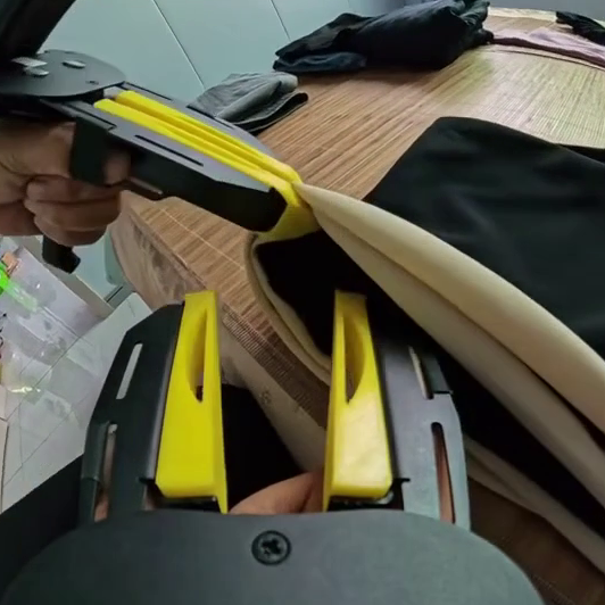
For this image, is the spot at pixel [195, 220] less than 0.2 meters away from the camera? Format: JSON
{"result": false}

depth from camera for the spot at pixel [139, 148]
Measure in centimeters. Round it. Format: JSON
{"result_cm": 10}

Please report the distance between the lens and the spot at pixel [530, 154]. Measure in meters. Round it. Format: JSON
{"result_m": 0.23}

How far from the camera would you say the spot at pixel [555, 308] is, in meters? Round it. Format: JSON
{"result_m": 0.15}

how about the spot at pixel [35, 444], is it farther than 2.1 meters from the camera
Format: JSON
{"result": false}

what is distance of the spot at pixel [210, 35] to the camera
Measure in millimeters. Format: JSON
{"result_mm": 1122}

